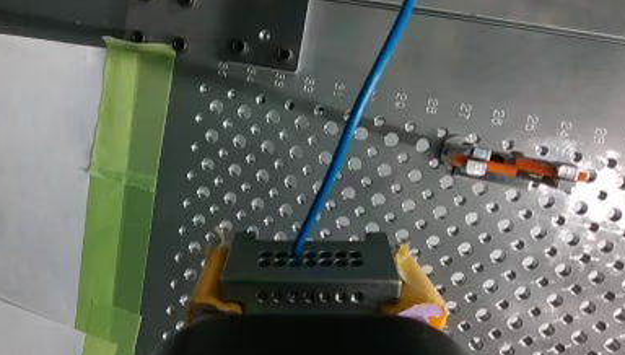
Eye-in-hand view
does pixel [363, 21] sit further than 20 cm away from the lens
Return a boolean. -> true
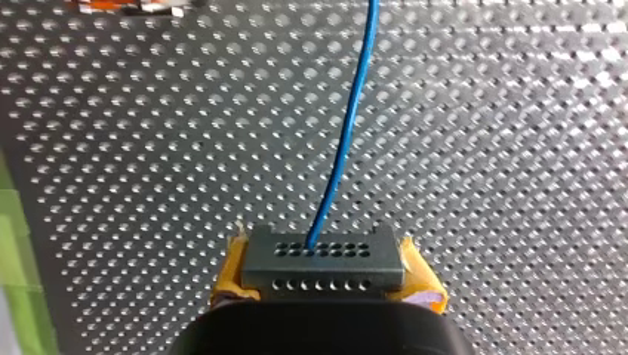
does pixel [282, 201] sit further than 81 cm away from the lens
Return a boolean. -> false
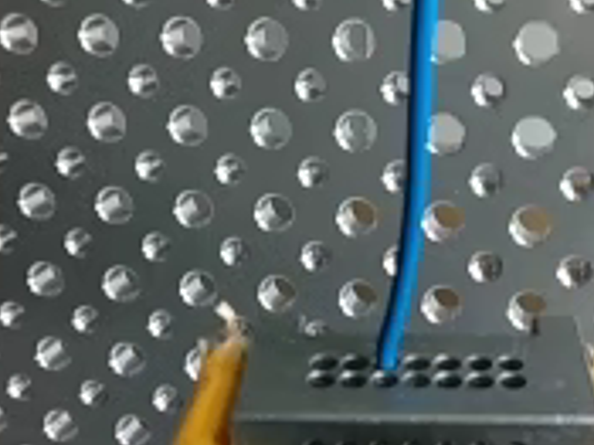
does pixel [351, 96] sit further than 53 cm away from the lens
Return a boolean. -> false
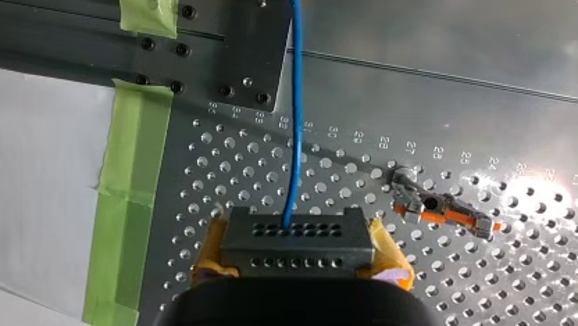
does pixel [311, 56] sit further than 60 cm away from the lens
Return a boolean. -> false
